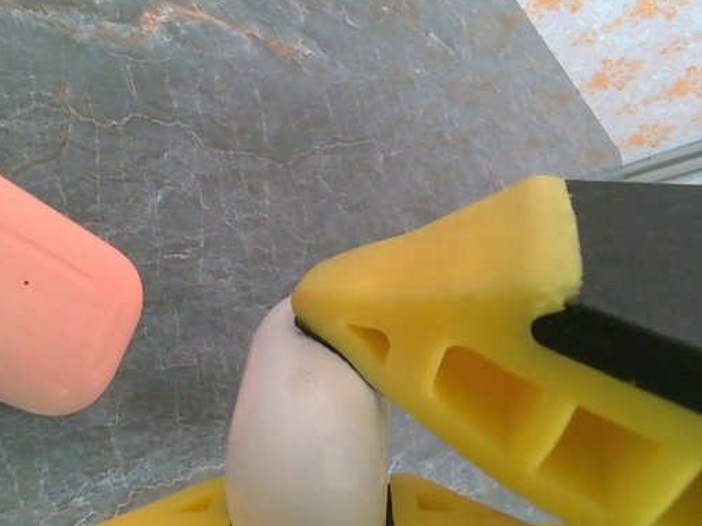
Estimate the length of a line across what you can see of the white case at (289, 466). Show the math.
True span ≈ 2.1 cm
Edge pixels: (225, 466), (388, 466)
Span in the image = 388 - 225 = 163 px
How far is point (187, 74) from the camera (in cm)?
18.9
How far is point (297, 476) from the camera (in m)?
0.063
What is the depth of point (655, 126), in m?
0.658
